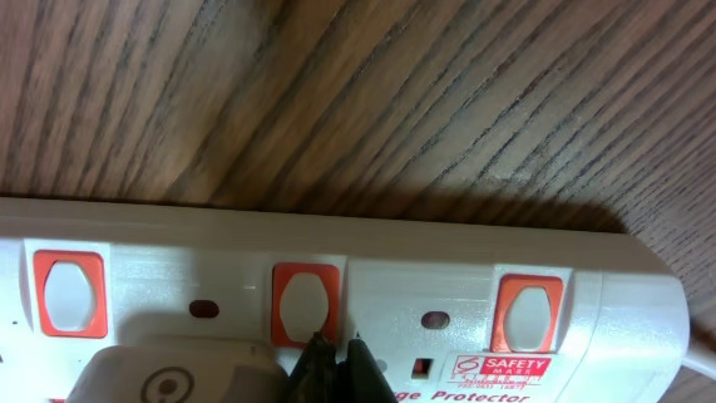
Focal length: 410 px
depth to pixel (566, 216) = 118 mm
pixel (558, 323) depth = 104 mm
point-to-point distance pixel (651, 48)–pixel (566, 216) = 46 mm
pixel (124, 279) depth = 92 mm
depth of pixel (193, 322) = 95 mm
